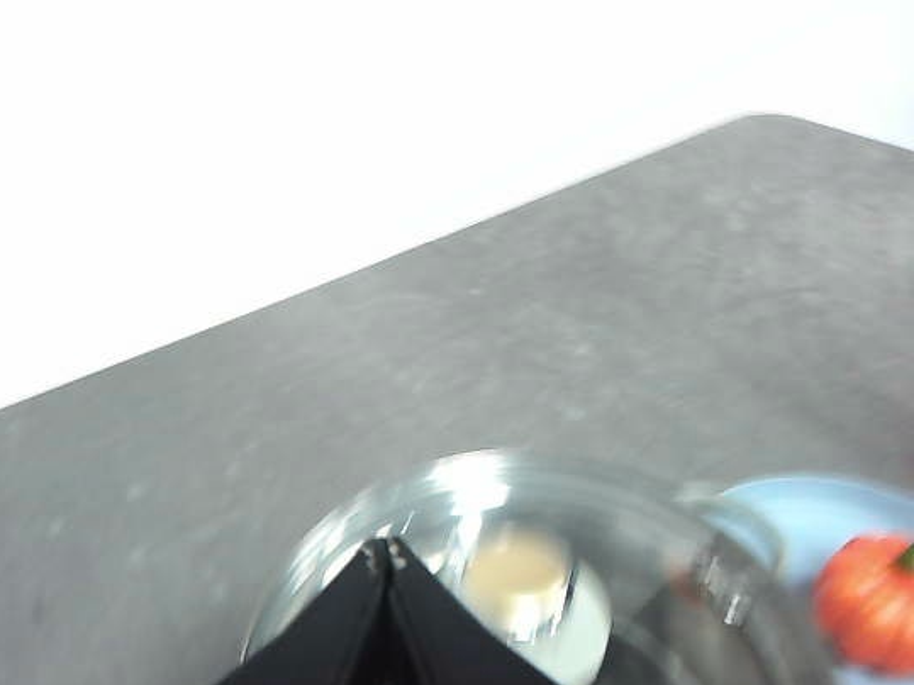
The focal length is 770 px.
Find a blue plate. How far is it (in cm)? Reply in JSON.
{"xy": [818, 509], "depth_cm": 52.4}
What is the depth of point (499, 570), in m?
0.287
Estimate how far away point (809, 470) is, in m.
0.562
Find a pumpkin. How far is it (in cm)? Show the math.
Location: (863, 594)
Edges: (863, 534), (863, 665)
Apparent size = 665 - 534 = 131 px
Physical size ≈ 7.3 cm
Depth = focal length · physical size / apparent size = 770 · 7.3 / 131 = 42.9 cm
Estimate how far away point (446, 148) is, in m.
0.856
